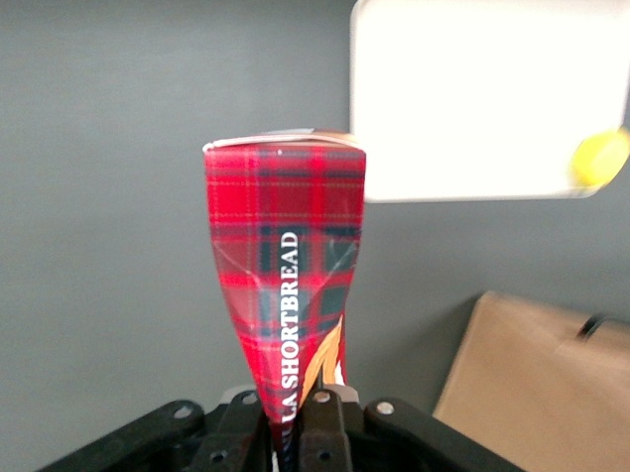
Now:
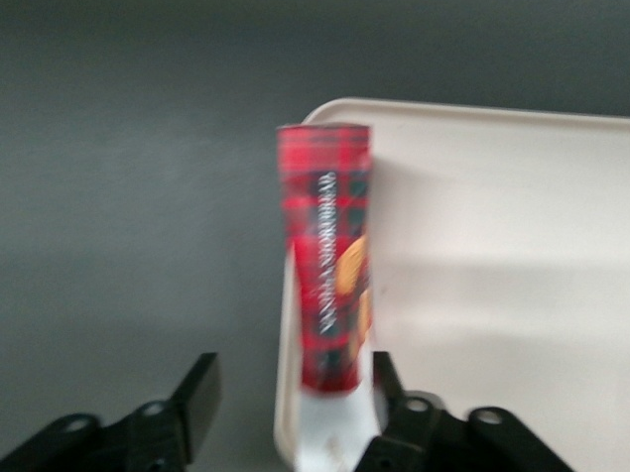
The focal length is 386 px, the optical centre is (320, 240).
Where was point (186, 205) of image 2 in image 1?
[289, 59]
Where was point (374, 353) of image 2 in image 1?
on the gripper
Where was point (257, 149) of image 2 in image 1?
[327, 21]
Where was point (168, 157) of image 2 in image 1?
[276, 30]
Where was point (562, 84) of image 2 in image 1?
out of view
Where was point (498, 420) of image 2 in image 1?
on the gripper
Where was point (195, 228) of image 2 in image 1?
[296, 72]
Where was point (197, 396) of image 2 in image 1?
on the gripper
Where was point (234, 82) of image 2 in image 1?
out of view
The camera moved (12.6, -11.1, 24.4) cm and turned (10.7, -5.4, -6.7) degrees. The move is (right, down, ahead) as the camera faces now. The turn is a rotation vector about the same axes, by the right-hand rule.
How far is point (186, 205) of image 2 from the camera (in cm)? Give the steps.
Match in image 1: (289, 59)
Lens distortion: small
Corrected for the turn = (289, 59) rotated by (-10.7, 5.4, 6.7) degrees = (342, 141)
Parallax in x = 342 − 186 = 156 px
Pixels from centre = 342 − 320 = 22 px
Depth = (focal length × move right − pixels from centre × move ahead) ÷ parallax = (386 × 12.6 − 22 × 24.4) ÷ 156 = (4863.6 − 536.8) ÷ 156 = 4326.8 ÷ 156 = 27.7 cm
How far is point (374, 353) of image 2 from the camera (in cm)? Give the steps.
Match in image 1: it moves with the camera, so can't triangulate
Depth by eye ≈ 15.0 cm
